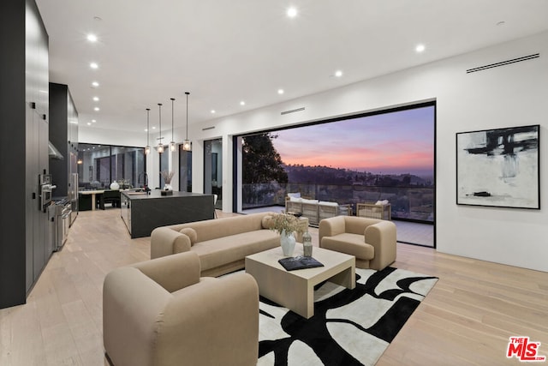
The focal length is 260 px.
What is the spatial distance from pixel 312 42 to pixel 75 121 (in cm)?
767

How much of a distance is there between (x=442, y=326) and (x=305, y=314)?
4.06 feet

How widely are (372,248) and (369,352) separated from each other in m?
1.80

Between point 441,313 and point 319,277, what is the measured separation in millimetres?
1265

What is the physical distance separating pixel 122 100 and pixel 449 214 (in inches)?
329

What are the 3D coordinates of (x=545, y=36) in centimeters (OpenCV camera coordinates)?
(385, -208, 374)

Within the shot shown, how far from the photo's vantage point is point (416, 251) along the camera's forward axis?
15.5 feet

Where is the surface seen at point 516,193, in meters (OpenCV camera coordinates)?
(3.62, 0.15, 3.93)

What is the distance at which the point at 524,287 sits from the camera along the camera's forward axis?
10.6 feet

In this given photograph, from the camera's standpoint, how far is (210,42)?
4.11m

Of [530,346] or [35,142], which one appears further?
[35,142]

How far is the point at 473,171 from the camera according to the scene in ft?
14.1

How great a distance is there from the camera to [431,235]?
5895mm

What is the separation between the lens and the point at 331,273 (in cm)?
276

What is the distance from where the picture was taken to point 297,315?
252 centimetres

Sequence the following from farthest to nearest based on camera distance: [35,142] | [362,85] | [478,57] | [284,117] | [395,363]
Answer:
1. [284,117]
2. [362,85]
3. [478,57]
4. [35,142]
5. [395,363]

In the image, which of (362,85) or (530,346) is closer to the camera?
(530,346)

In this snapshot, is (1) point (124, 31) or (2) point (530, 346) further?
(1) point (124, 31)

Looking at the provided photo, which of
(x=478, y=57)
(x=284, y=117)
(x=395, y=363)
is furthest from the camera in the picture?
(x=284, y=117)

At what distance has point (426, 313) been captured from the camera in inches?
103

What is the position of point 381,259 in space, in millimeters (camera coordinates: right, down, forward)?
(1493, 1059, 3658)

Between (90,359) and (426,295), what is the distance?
3.26 m

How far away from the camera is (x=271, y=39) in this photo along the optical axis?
400cm
